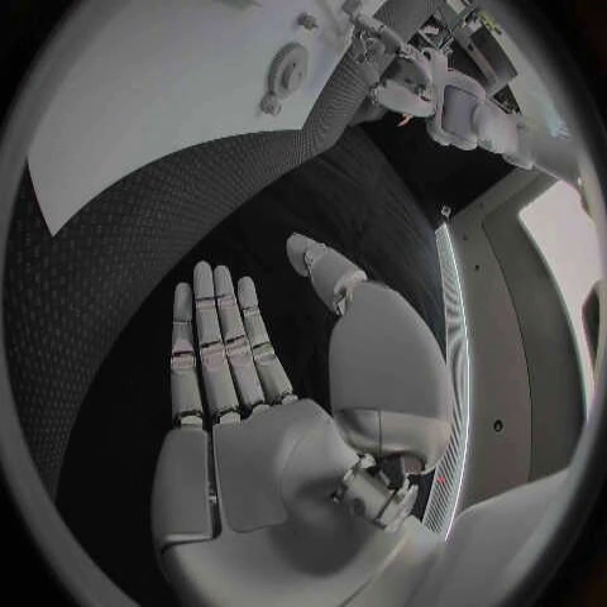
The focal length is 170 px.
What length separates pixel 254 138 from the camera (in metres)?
0.192

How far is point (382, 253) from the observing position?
1308 millimetres

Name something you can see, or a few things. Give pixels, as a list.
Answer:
- board [165, 103]

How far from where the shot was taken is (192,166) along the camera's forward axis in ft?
0.439

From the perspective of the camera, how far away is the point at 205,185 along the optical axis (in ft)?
0.563

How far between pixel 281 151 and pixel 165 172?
25.2cm

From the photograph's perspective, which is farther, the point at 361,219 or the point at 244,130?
the point at 361,219

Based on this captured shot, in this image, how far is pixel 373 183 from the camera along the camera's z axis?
5.115ft

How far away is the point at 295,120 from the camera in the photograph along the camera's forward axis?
0.241 meters

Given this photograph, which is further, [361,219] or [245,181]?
[361,219]

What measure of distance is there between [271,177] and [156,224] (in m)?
0.271

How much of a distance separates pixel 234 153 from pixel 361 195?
1.510 metres

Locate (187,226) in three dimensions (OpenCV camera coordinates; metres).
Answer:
(-0.148, -0.081, 0.190)

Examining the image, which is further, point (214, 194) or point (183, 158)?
point (214, 194)

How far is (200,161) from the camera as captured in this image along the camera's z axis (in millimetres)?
138

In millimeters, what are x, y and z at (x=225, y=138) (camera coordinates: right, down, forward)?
(-82, -147, 146)

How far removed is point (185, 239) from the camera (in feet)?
0.656

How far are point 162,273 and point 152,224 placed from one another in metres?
0.079
